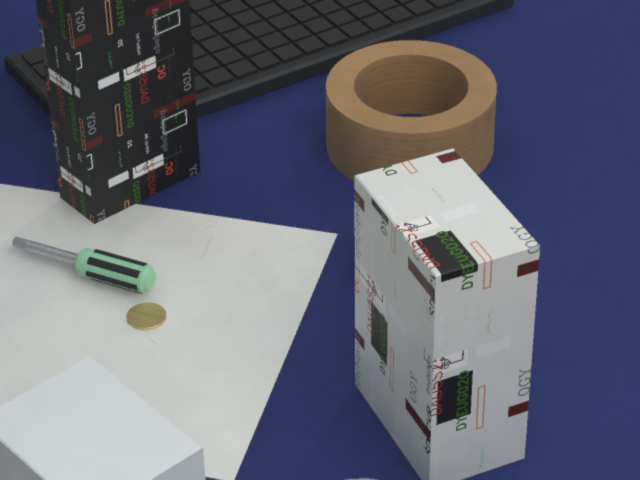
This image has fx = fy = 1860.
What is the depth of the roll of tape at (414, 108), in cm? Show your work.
Real size ≈ 11.0 cm
Edges: (326, 113), (495, 104)
Apparent size = sqrt((495 - 326)^2 + (113 - 104)^2) = 169 px
Depth = focal length * real size / apparent size = 1860 * 11.0 / 169 = 121.1 cm
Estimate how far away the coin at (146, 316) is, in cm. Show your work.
Real size ≈ 2.4 cm
Edges: (126, 316), (166, 316)
Apparent size = 166 - 126 = 40 px
Depth = focal length * real size / apparent size = 1860 * 2.4 / 40 = 111.6 cm
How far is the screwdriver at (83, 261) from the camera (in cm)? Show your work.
Real size ≈ 1.7 cm
Edges: (80, 274), (87, 248)
Apparent size = sqrt((87 - 80)^2 + (274 - 248)^2) = 27 px
Depth = focal length * real size / apparent size = 1860 * 1.7 / 27 = 117.1 cm
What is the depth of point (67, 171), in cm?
119.0
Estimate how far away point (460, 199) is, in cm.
95.9
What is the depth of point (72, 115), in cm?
115.1
